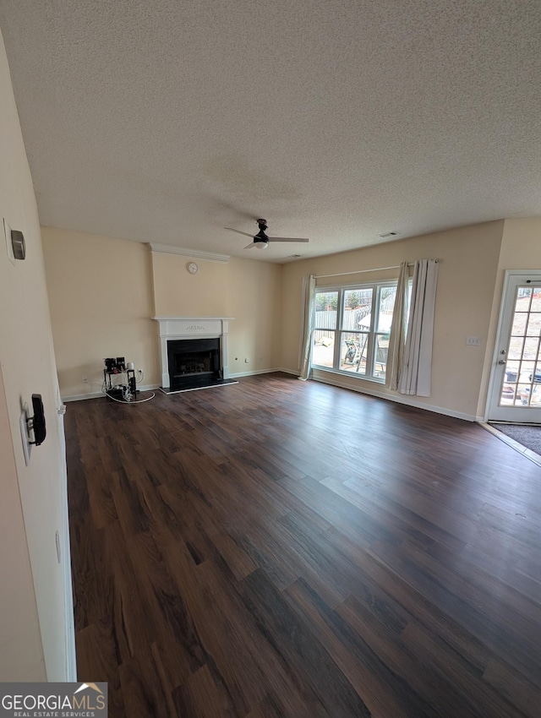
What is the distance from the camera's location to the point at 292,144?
6.40 feet

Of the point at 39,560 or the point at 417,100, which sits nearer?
the point at 39,560

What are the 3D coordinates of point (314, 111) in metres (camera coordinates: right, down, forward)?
(0.27, -1.52, 1.64)

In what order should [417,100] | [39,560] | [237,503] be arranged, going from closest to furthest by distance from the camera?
[39,560] < [417,100] < [237,503]

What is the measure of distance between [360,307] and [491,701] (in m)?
4.81

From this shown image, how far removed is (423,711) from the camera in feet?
3.28

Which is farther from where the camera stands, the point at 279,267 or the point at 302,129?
the point at 279,267

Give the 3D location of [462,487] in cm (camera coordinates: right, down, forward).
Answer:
(165, 111, 230)

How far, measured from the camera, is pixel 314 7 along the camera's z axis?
109cm

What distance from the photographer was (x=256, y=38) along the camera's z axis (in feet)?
4.02

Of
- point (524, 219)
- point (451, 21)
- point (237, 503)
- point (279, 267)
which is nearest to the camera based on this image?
point (451, 21)

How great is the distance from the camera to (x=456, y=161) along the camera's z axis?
2111 mm

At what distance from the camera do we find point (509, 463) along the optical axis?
269cm

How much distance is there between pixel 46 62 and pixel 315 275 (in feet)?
16.1

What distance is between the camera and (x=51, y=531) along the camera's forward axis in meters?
1.06

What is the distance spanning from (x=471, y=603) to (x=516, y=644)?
0.19 meters

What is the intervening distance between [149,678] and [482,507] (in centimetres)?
234

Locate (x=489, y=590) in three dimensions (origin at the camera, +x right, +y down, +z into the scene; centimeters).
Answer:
(118, 125, 145)

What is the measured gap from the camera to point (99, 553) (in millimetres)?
1620

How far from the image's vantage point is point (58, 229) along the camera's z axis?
13.2 ft

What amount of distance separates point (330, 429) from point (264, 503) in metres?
1.61

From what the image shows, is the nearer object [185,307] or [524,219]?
[524,219]

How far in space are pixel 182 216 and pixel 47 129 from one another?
5.32ft
